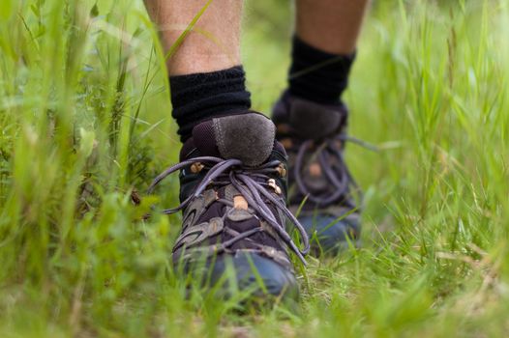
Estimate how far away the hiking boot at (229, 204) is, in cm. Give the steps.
Edge pixels: (242, 112), (242, 290)
Physical span ≈ 16.0 cm
Apparent span = 290 - 112 = 178 px
Focal length ≈ 2150 px
Distance from the camera = focal length × physical span / apparent span = 2150 × 16.0 / 178 = 193.3 cm
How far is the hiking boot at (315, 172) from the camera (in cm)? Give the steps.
Edge pixels: (308, 100), (328, 253)
Physical span ≈ 16.2 cm
Apparent span = √((328 - 308)² + (253 - 100)²) = 154 px
Distance from the camera = focal length × physical span / apparent span = 2150 × 16.2 / 154 = 226.2 cm
